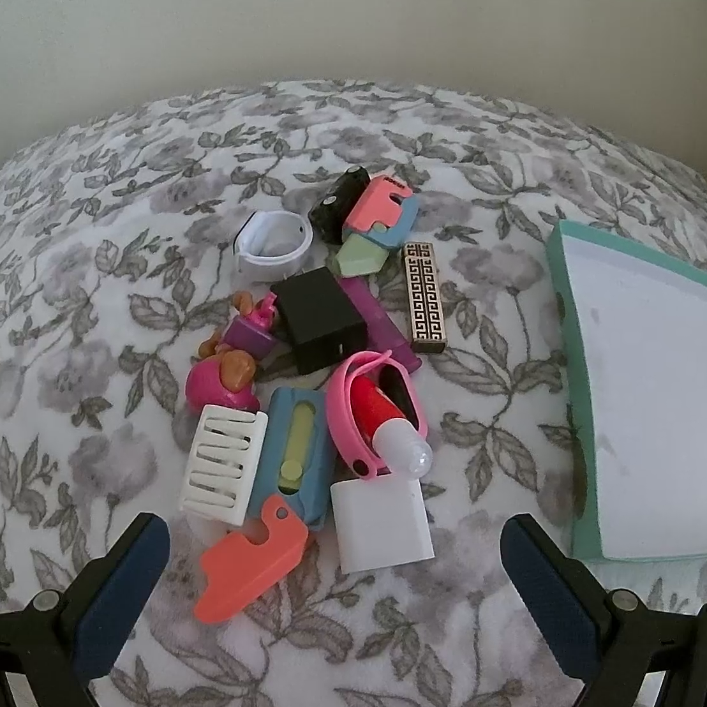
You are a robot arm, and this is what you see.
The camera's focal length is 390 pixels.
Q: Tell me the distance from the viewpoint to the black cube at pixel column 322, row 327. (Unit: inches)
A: Approximately 8.1 in.
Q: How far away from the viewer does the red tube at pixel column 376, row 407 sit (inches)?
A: Its depth is about 7.0 in.
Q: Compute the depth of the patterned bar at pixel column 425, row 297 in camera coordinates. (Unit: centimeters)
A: Close to 22.8 cm.
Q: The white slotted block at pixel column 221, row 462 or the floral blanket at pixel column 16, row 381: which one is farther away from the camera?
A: the floral blanket
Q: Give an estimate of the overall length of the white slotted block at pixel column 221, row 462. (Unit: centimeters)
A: Around 5.1 cm, longest side.
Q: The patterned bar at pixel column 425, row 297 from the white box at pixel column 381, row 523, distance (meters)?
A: Estimated: 0.137 m.
